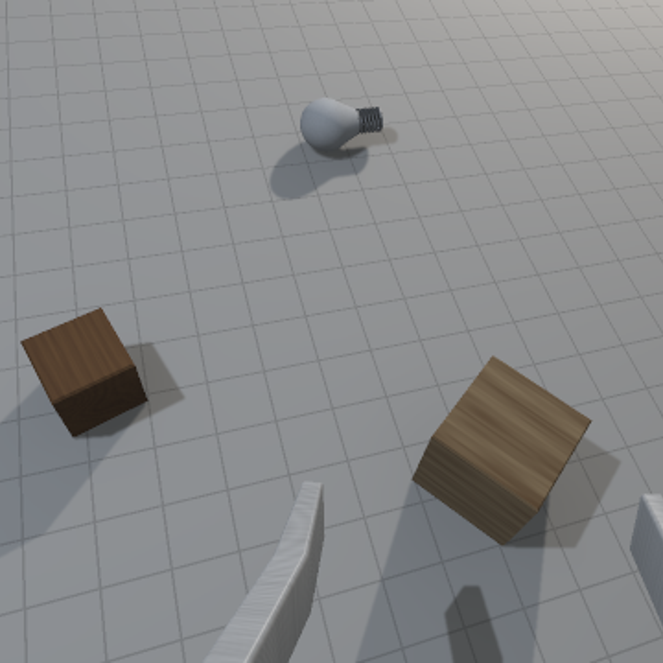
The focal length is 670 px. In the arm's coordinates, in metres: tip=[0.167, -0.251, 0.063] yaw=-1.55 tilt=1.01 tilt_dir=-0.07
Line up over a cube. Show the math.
Cube: at (85, 371)
Going straight down, the gripper lands at: (411, 600)
Error right in the image: about -0.111 m
Error up in the image: about 0.057 m
Image right, in the arm's axes = (cos(yaw), sin(yaw)) = (cos(-1.55), sin(-1.55)) = (0.021, -1.000)
Image up, in the arm's axes = (-sin(yaw), cos(yaw)) = (1.000, 0.021)
Move = error right * image right + error up * image up = -0.111 * (0.021, -1.000) + 0.057 * (1.000, 0.021) = (0.055, 0.112) m
New position = tip + move = (0.167, -0.251) + (0.055, 0.112) = (0.222, -0.139) m
Distance to move = sqrt(0.055^2 + 0.112^2) = 0.125 m
Lined up before moving (within 0.02 m)? 0.125 >= 0.02, so no
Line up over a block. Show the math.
Block: at (500, 450)
Going straight down, the gripper lands at: (411, 600)
Error right in the image: about 0.020 m
Error up in the image: about 0.038 m
Image right, in the arm's axes = (cos(yaw), sin(yaw)) = (cos(-1.55), sin(-1.55)) = (0.021, -1.000)
Image up, in the arm's axes = (-sin(yaw), cos(yaw)) = (1.000, 0.021)
Move = error right * image right + error up * image up = 0.020 * (0.021, -1.000) + 0.038 * (1.000, 0.021) = (0.038, -0.019) m
New position = tip + move = (0.167, -0.251) + (0.038, -0.019) = (0.205, -0.270) m
Distance to move = sqrt(0.038^2 + (-0.019)^2) = 0.042 m
Lined up before moving (within 0.02 m)? 0.042 >= 0.02, so no
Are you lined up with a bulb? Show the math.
Bulb: at (336, 124)
Going straight down, the gripper lands at: (411, 600)
Error right in the image: about -0.042 m
Error up in the image: about 0.198 m
Image right, in the arm's axes = (cos(yaw), sin(yaw)) = (cos(-1.55), sin(-1.55)) = (0.021, -1.000)
Image up, in the arm's axes = (-sin(yaw), cos(yaw)) = (1.000, 0.021)
Move = error right * image right + error up * image up = -0.042 * (0.021, -1.000) + 0.198 * (1.000, 0.021) = (0.197, 0.046) m
New position = tip + move = (0.167, -0.251) + (0.197, 0.046) = (0.364, -0.205) m
Distance to move = sqrt(0.197^2 + 0.046^2) = 0.202 m
Lined up (within 0.02 m)? 0.202 >= 0.02, so no
